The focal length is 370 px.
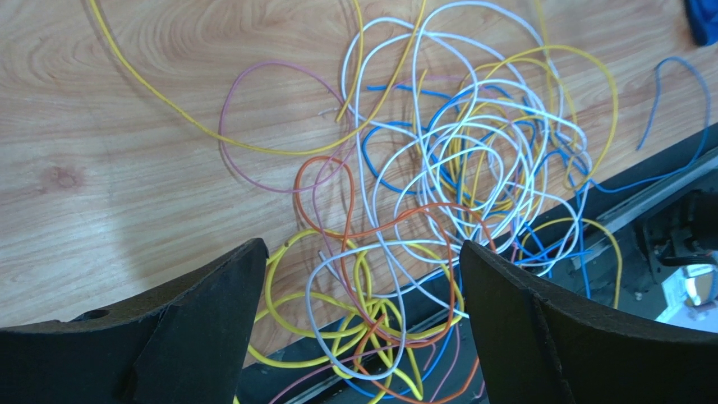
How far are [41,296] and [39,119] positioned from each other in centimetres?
7.5

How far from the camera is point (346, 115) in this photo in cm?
21.9

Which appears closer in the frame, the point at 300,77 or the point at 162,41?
the point at 162,41

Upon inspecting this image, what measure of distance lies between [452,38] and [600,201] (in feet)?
0.70

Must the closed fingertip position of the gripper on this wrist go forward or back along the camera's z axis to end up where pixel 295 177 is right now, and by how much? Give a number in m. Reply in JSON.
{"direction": "forward", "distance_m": 0.054}

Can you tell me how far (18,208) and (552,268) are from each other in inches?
13.27

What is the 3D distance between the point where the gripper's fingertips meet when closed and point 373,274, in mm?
79

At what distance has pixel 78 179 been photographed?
159 millimetres

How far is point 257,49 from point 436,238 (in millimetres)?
159

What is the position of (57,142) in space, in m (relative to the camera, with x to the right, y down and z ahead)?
(-0.133, -0.027, 0.156)

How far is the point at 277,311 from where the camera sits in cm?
19.7

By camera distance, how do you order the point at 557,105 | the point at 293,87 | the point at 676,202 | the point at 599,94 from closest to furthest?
the point at 293,87
the point at 557,105
the point at 599,94
the point at 676,202

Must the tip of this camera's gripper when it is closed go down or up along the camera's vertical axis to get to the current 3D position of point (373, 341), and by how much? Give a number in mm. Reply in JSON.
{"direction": "down", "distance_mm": 51}

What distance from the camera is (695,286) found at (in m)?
0.40

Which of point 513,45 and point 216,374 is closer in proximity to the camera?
point 216,374

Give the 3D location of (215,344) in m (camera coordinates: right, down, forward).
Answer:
(-0.041, 0.038, 0.100)

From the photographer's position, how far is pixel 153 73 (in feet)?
0.57

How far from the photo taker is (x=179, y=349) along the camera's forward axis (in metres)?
0.08

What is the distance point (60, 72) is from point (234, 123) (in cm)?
7.4

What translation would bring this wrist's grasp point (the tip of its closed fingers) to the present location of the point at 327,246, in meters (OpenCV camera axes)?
(-0.018, 0.003, 0.041)

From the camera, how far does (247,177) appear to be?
0.629 ft

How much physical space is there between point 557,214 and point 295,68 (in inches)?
9.49

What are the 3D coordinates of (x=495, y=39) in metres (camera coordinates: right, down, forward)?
(0.100, -0.127, 0.277)

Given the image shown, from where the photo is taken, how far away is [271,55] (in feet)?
0.65

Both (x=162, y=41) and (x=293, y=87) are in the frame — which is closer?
(x=162, y=41)

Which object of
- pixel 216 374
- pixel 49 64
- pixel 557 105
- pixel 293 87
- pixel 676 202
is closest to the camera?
pixel 216 374

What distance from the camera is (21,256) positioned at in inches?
5.89
